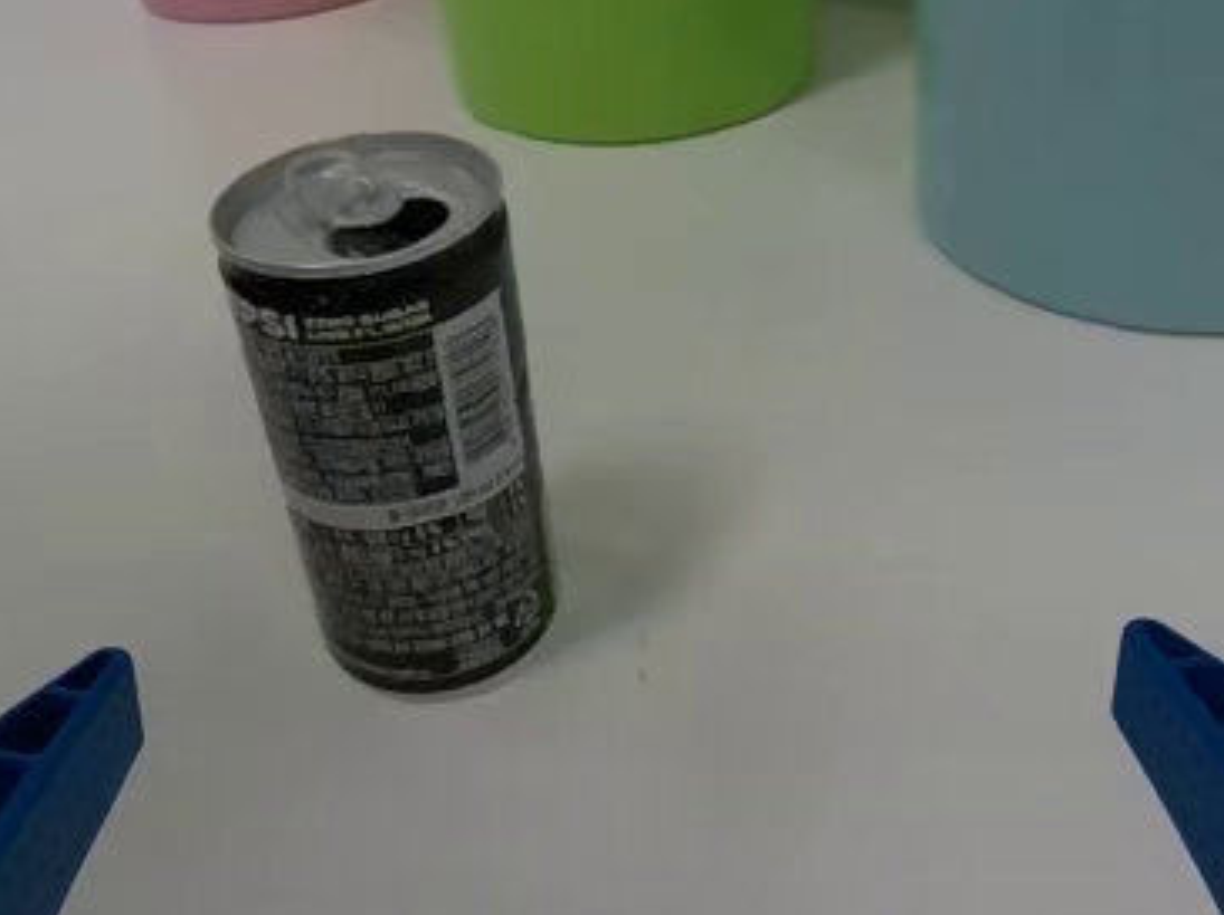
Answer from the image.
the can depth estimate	23.1cm
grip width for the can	4.8cm
